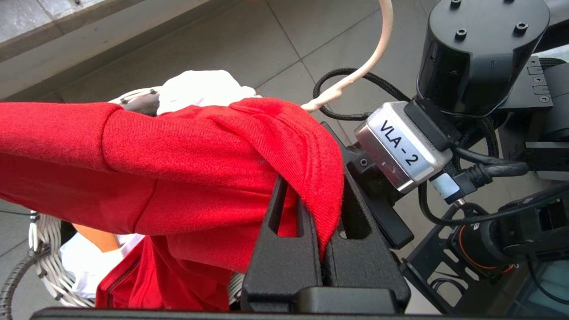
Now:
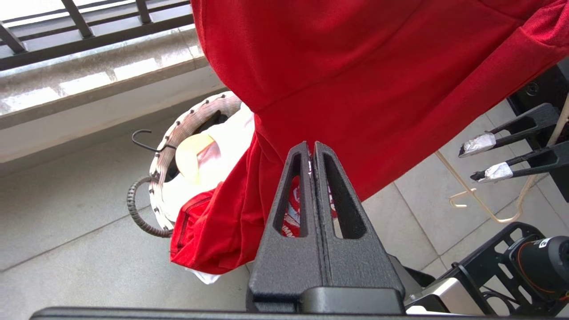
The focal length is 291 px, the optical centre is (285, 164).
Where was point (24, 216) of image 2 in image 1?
out of view
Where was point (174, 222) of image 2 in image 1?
[93, 301]
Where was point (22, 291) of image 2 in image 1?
out of view
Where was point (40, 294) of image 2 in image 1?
out of view
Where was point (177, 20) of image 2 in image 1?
out of view
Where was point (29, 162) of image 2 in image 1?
out of view
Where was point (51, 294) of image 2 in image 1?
out of view
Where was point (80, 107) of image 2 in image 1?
out of view
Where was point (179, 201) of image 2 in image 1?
[93, 275]
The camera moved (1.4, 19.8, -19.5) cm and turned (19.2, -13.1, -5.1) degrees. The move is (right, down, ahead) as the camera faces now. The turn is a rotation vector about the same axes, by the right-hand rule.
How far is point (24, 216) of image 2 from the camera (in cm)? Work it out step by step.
In image 1: out of view, so can't triangulate
Depth ~ 80.0 cm
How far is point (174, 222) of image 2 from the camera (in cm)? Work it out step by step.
In image 1: (93, 301)
Lens distortion: small
Corrected for the turn = (93, 301) rotated by (-19.2, 13.1, 5.1) degrees = (131, 398)
Parallax in y = 398 - 222 = 176 px
Pixels from centre = 398 - 164 = 234 px
Depth = (focal length * move down - pixels from centre * move ahead) / parallax = (291 * 19.8 - 234 * (-19.5)) / 176 = (5761.8 - (-4563)) / 176 = 10324.8 / 176 = 58.7 cm
